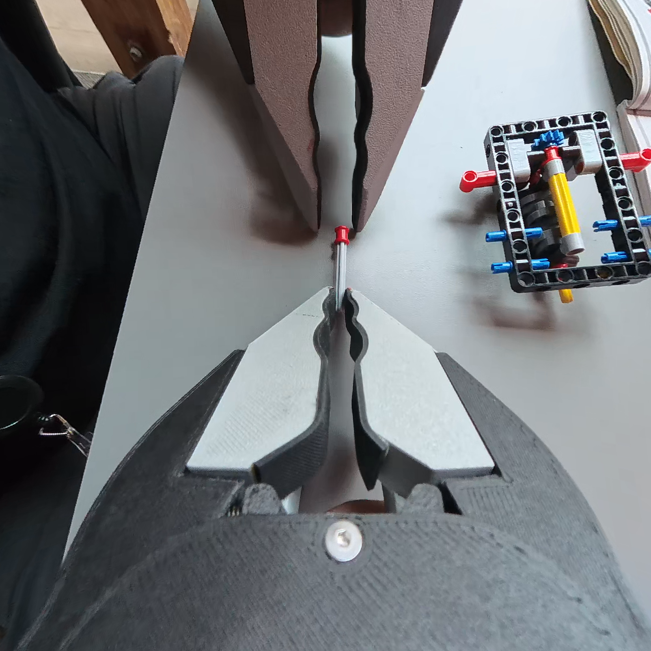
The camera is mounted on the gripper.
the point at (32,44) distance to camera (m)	0.326
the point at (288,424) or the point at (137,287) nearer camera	point at (288,424)
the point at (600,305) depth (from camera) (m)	0.160
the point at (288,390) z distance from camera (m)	0.083
